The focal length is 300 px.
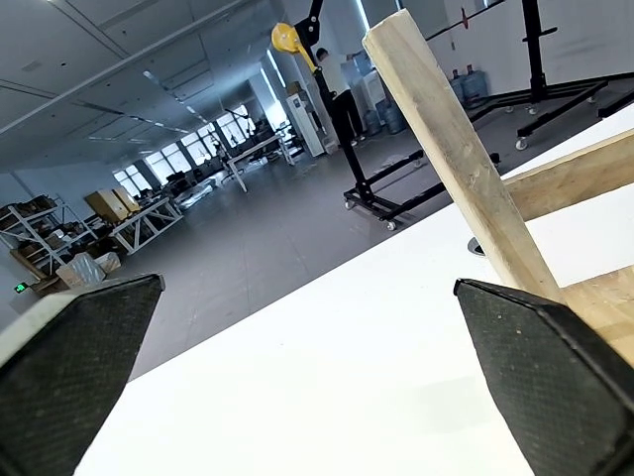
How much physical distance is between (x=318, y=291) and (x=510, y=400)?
0.355 meters

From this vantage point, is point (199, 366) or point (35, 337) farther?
point (199, 366)

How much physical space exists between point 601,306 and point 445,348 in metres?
0.115

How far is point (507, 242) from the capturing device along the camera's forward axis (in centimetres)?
13.0

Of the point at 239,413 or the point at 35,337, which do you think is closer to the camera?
the point at 35,337

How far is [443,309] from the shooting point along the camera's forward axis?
29.3 centimetres

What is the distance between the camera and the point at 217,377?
1.199ft

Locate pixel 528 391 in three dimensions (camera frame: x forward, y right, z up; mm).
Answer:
(64, 45, -28)

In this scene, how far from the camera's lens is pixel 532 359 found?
0.205 feet

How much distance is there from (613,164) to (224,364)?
1.312 ft

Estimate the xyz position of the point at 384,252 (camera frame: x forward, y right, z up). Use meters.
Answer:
(0.427, 0.097, 0.011)

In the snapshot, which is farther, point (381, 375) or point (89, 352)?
point (381, 375)

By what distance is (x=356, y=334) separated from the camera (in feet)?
1.045

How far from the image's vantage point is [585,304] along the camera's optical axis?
22.9 centimetres

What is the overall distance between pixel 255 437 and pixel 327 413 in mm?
71

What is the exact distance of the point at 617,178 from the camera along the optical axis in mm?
170

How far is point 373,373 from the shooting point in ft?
0.881
